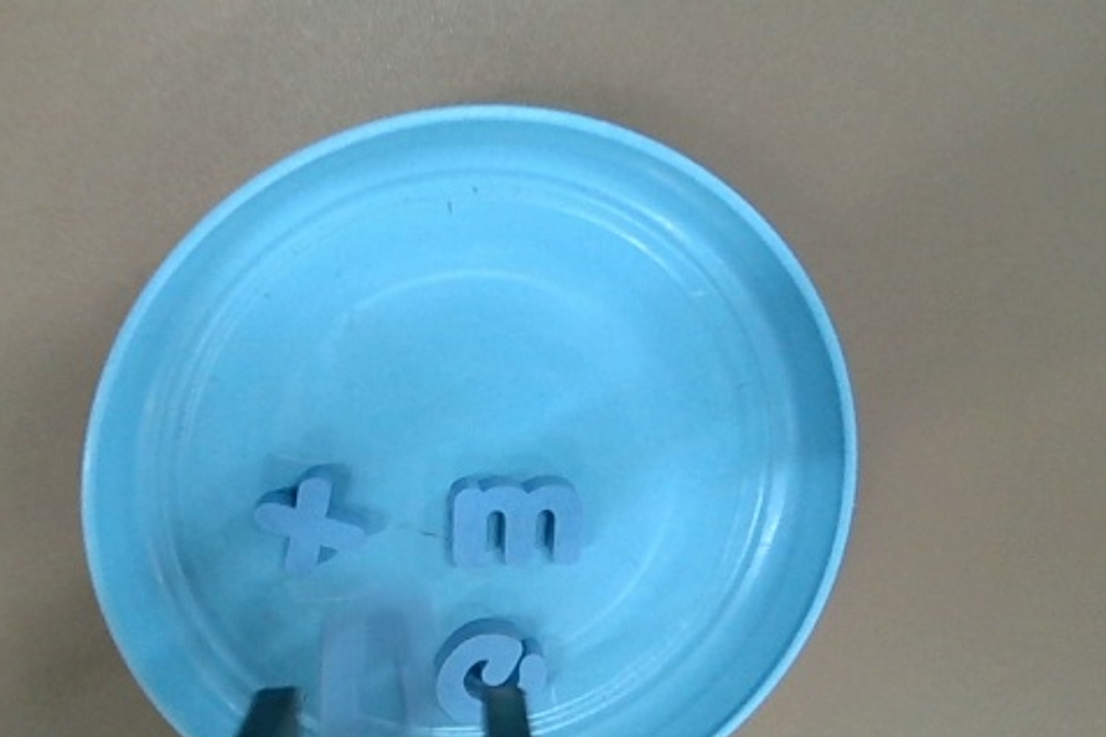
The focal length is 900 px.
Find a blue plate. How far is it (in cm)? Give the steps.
Pixel: (476, 402)
Opposite edges: (93, 570), (843, 367)
Apparent size = sqrt((843 - 93)^2 + (570 - 367)^2) = 777 px
Physical size: about 19.4 cm
Distance from the camera = focal length * physical size / apparent size = 900 * 19.4 / 777 = 22.5 cm
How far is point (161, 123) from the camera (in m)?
0.218
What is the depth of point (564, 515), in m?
0.251
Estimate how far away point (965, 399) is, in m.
0.261
